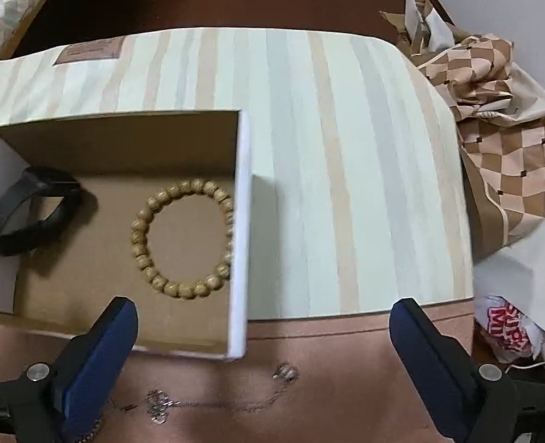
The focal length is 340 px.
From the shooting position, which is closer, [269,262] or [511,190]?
[269,262]

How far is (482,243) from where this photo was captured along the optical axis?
51.4 centimetres

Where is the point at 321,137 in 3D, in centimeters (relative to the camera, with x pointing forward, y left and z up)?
(24.5, -3.7, 6.2)

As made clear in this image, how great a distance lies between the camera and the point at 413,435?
179mm

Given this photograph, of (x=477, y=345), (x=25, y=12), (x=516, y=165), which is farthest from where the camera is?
(x=477, y=345)

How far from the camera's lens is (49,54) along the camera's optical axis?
27.1 cm

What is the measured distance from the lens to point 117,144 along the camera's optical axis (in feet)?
0.629

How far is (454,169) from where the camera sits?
9.55 inches

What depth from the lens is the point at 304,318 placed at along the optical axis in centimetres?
20.4

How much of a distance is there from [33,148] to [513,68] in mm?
858

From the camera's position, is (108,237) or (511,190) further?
(511,190)

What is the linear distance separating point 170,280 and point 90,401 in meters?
0.140

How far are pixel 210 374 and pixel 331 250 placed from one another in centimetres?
11.1

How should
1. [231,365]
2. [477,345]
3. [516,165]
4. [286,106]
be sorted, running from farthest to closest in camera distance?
[477,345]
[516,165]
[286,106]
[231,365]

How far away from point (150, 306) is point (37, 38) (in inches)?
49.93

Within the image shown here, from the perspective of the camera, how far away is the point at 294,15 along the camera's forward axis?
93.5 cm

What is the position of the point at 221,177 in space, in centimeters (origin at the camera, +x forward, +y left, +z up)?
(22.7, 3.5, 3.0)

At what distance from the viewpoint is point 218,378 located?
18.9cm

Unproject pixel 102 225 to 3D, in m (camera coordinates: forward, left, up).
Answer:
(0.216, 0.119, -0.004)

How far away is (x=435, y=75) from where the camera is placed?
526mm

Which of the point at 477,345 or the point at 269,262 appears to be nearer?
the point at 269,262

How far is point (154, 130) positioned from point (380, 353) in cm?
19.5

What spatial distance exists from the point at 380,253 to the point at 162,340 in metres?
0.153
